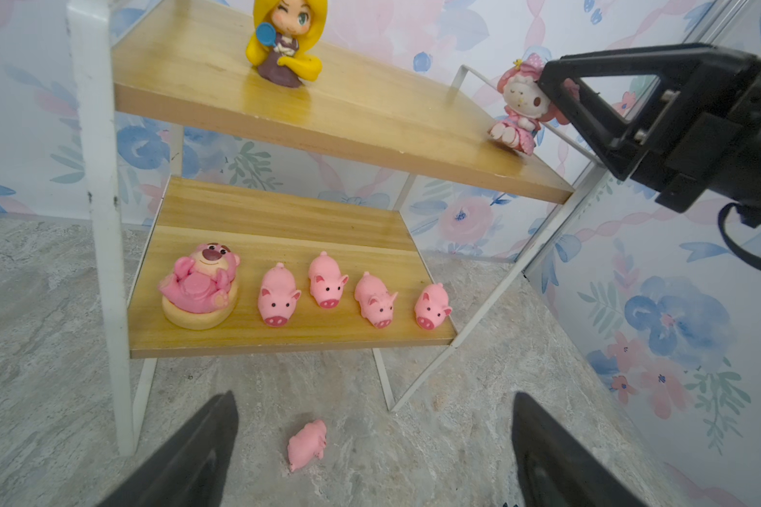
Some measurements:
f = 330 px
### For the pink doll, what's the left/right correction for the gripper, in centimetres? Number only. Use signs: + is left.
-10.4

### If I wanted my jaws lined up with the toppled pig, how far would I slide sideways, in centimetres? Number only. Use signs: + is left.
+6.7

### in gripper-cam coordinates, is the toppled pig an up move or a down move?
down

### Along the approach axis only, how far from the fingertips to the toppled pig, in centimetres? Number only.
14.1

